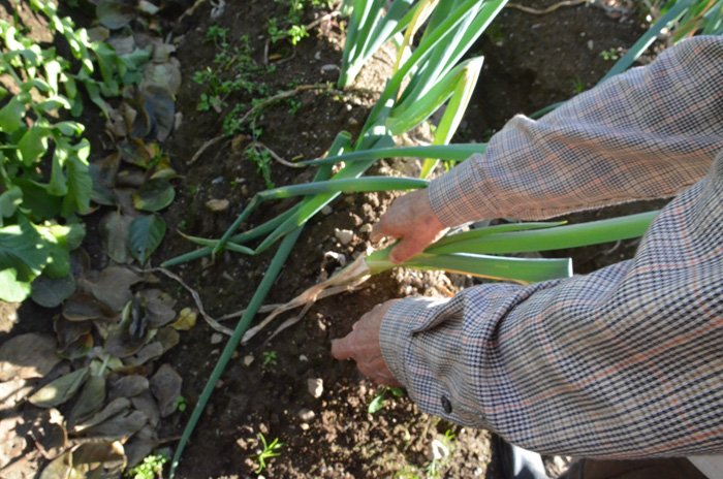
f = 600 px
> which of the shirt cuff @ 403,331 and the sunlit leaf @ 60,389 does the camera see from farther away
The sunlit leaf.
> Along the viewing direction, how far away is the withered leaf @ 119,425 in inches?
Approximately 37.5 in.
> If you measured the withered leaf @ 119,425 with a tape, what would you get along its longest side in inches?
Approximately 4.1 in.
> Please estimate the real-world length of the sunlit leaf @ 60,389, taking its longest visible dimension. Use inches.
Approximately 3.9 in.
